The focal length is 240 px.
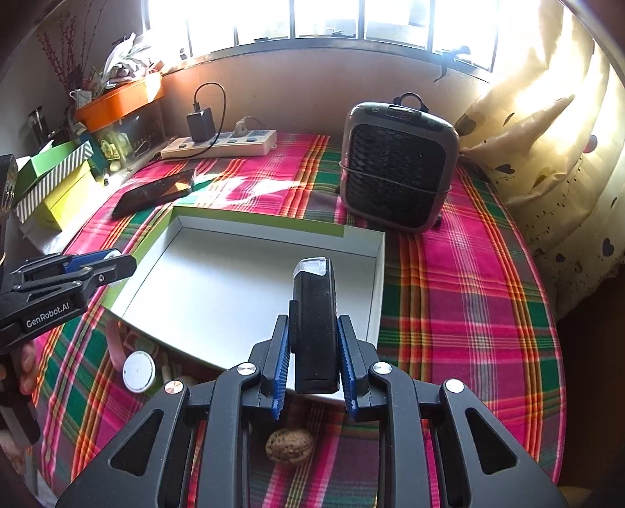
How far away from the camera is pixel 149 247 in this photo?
220mm

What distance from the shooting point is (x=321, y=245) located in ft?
0.785

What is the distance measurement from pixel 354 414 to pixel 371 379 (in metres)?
0.014

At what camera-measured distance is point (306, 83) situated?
0.404 m

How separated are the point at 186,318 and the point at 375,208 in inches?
8.55

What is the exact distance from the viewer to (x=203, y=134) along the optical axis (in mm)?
395

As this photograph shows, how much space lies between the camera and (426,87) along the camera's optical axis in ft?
1.098

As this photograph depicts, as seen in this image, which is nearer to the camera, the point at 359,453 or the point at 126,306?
the point at 359,453

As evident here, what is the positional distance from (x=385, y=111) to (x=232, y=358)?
25.0cm

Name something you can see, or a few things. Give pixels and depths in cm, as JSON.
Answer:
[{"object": "white disc", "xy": [139, 370], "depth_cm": 13.2}, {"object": "walnut", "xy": [290, 446], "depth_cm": 11.2}]

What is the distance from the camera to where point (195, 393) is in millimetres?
66

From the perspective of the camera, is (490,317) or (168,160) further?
(168,160)

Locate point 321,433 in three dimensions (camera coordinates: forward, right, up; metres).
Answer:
(0.138, 0.008, -0.120)

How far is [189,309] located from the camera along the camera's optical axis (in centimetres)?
20.0

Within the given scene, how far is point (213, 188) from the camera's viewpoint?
12.80 inches

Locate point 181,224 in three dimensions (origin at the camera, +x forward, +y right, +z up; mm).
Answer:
(268, -162, 47)

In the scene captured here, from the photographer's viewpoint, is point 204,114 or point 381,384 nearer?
point 381,384

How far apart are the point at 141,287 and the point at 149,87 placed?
0.524 metres
